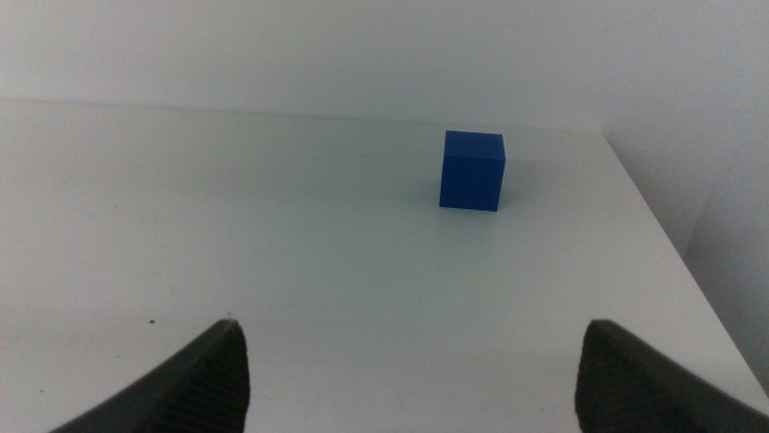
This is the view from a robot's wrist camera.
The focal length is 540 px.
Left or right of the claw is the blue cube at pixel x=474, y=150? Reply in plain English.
Right for the blue cube at pixel x=474, y=150.
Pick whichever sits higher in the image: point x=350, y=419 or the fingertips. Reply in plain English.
In the image, the fingertips appear higher than point x=350, y=419.
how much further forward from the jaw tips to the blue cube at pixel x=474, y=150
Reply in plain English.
Approx. 33.9 centimeters.
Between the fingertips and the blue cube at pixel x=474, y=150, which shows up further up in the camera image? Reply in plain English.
The blue cube at pixel x=474, y=150 is further up in the camera image.
